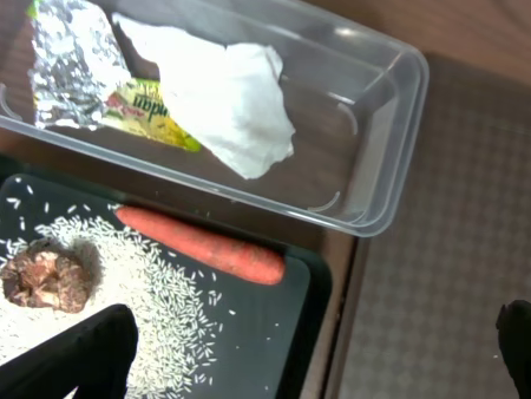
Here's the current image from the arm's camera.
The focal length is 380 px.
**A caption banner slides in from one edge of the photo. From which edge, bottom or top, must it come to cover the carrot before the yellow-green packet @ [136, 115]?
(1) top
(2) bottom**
(2)

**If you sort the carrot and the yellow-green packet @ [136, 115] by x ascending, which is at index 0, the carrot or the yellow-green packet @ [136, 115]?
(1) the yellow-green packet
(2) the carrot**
(1)

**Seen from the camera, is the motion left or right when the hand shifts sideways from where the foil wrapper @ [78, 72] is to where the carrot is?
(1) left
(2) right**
(2)

